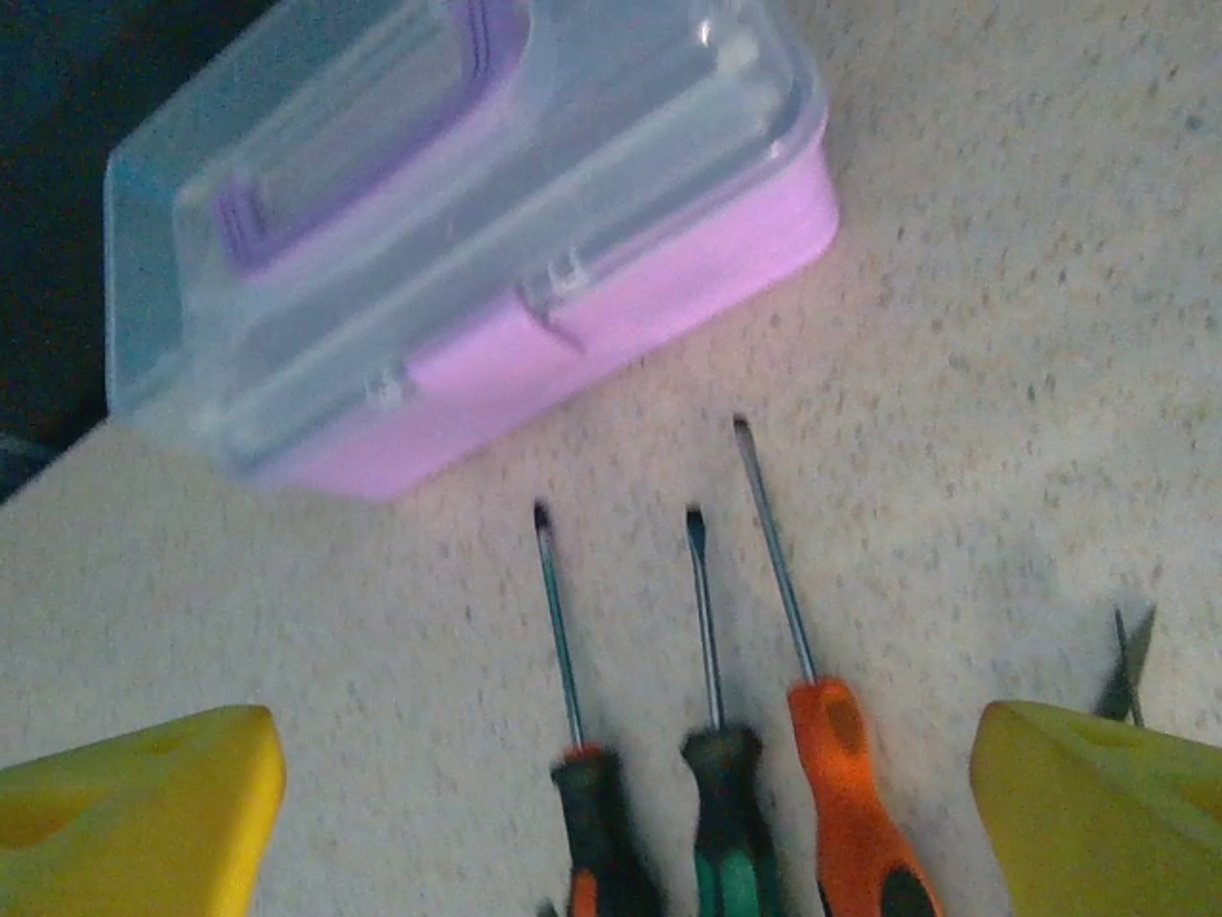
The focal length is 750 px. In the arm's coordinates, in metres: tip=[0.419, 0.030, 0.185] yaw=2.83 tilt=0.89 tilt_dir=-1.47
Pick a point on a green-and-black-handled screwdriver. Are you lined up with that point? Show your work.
Green-and-black-handled screwdriver: at (736, 858)
Spot straight below the gripper: (854, 732)
Gap right in the image ≈ -0.037 m
Gap up in the image ≈ -0.035 m
Image right, in the arm's axes = (cos(yaw), sin(yaw)) = (cos(2.83), sin(2.83)) = (-0.952, 0.307)
Image up, in the arm's axes = (-sin(yaw), cos(yaw)) = (-0.307, -0.952)
Move = gap right × image right + gap up × image up = -0.037 × (-0.952, 0.307) + (-0.035) × (-0.307, -0.952) = (0.046, 0.022) m
Goal = tip + move = (0.419, 0.030) + (0.046, 0.022) = (0.465, 0.052) m
Distance to move = √(0.046² + 0.022²) = 0.051 m
Lined up (within 0.02 m)? 0.051 ≥ 0.02, so no
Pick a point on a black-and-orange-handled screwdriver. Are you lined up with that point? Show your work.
Black-and-orange-handled screwdriver: at (871, 874)
Spot straight below the gripper: (854, 732)
Gap right in the image ≈ 0.002 m
Gap up in the image ≈ -0.037 m
Image right, in the arm's axes = (cos(yaw), sin(yaw)) = (cos(2.83), sin(2.83)) = (-0.952, 0.307)
Image up, in the arm's axes = (-sin(yaw), cos(yaw)) = (-0.307, -0.952)
Move = gap right × image right + gap up × image up = 0.002 × (-0.952, 0.307) + (-0.037) × (-0.307, -0.952) = (0.009, 0.036) m
Goal = tip + move = (0.419, 0.030) + (0.009, 0.036) = (0.428, 0.066) m
Distance to move = √(0.009² + 0.036²) = 0.037 m
Lined up (within 0.02 m)? 0.037 ≥ 0.02, so no
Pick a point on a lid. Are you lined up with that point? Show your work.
Lid: at (379, 167)
Spot straight below the gripper: (854, 732)
Gap right in the image ≈ -0.102 m
Gap up in the image ≈ 0.165 m
Image right, in the arm's axes = (cos(yaw), sin(yaw)) = (cos(2.83), sin(2.83)) = (-0.952, 0.307)
Image up, in the arm's axes = (-sin(yaw), cos(yaw)) = (-0.307, -0.952)
Move = gap right × image right + gap up × image up = -0.102 × (-0.952, 0.307) + 0.165 × (-0.307, -0.952) = (0.046, -0.188) m
Goal = tip + move = (0.419, 0.030) + (0.046, -0.188) = (0.465, -0.158) m
Distance to move = √(0.046² + (-0.188)²) = 0.194 m
Lined up (within 0.02 m)? 0.194 ≥ 0.02, so no
